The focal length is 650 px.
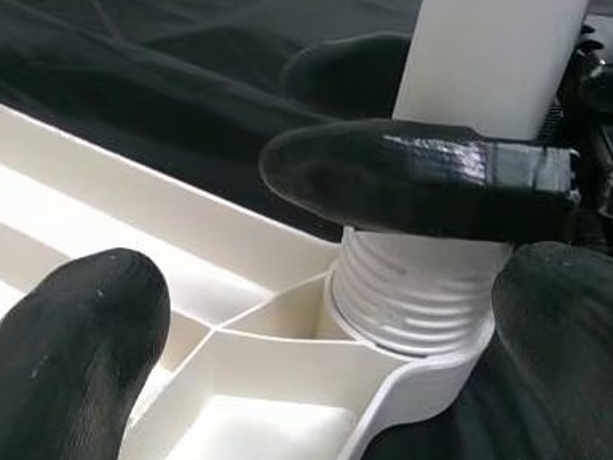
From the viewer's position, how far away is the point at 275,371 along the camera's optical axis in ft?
0.594

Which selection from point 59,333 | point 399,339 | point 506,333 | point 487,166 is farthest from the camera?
point 399,339

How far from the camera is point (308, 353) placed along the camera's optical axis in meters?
0.177

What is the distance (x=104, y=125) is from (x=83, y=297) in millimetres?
235

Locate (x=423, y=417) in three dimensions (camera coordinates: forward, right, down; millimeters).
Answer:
(196, 36, 57)

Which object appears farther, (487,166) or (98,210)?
(98,210)

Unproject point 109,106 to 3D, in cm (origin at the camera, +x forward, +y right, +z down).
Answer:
(29.6, -9.2, -5.7)

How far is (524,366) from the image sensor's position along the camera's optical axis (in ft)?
0.306

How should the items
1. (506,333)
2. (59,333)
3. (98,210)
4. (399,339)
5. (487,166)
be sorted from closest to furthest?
(59,333) → (506,333) → (487,166) → (399,339) → (98,210)

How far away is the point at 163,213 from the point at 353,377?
96mm

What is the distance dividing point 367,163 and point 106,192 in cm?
13.5

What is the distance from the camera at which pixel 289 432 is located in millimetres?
178

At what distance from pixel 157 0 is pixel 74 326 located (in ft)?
1.183

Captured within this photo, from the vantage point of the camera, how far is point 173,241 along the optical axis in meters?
0.236

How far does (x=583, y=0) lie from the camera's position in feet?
0.467

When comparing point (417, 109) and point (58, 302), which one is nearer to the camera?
point (58, 302)

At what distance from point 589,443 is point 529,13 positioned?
97mm

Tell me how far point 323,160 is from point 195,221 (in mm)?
93

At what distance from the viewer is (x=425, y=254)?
16.8 centimetres

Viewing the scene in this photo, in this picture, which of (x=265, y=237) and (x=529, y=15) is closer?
(x=529, y=15)

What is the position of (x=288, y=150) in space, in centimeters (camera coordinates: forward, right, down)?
(15.5, -0.4, -1.9)

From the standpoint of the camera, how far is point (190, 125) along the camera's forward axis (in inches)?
11.43

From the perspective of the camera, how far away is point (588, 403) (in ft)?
0.248
